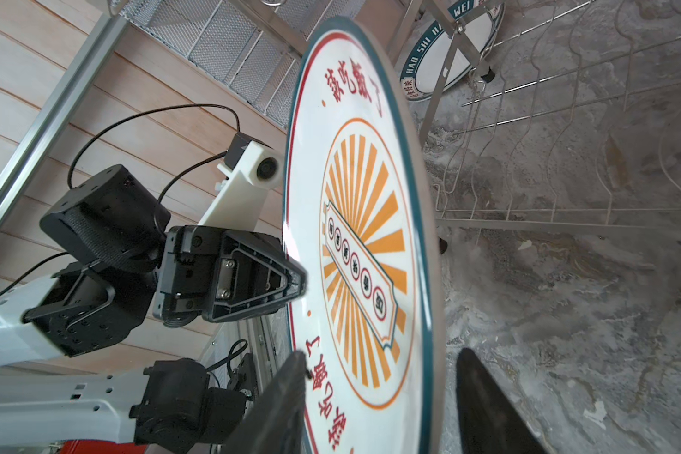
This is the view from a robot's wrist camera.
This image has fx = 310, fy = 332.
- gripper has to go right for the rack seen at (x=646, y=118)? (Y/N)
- Y
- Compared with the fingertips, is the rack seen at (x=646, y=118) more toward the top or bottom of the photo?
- top
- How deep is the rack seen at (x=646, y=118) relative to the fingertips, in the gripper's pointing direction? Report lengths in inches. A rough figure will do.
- 7 inches
